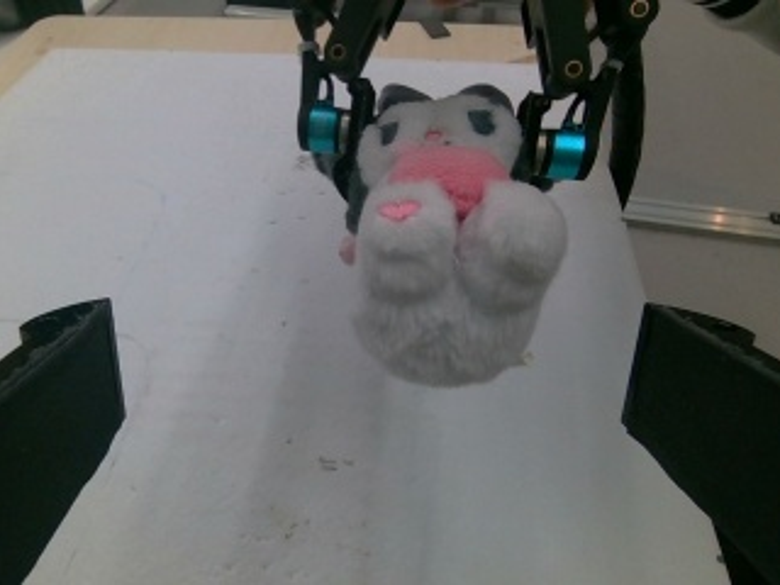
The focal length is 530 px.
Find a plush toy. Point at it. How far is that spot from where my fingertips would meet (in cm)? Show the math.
Where the fingertips would meet: at (364, 327), depth: about 11.4 cm
Plush toy: at (457, 244), depth: about 11.7 cm
Forward = object depth - fingertip depth = 11.7 - 11.4 = 0.3 cm
Right of the fingertips: about 2.1 cm
Down from the fingertips: about -1.8 cm
Straight-line distance = sqrt(forward^2 + right^2 + down^2) = sqrt(0.3^2 + 2.1^2 + (-1.8)^2) = 2.8 cm
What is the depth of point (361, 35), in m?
0.166
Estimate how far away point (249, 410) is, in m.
0.262
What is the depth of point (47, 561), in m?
0.222
